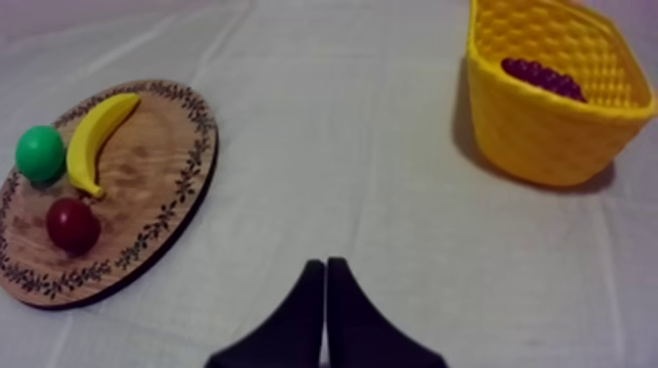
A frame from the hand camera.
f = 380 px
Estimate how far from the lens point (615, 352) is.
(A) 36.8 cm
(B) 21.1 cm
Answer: B
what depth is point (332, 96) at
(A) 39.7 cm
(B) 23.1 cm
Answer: A
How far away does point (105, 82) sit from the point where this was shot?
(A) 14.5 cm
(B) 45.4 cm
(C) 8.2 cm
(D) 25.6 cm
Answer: B
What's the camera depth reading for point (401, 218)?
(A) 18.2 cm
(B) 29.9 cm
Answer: B
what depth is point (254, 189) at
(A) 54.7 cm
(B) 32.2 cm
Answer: B
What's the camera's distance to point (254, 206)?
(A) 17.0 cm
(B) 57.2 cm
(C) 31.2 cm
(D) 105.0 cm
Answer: C
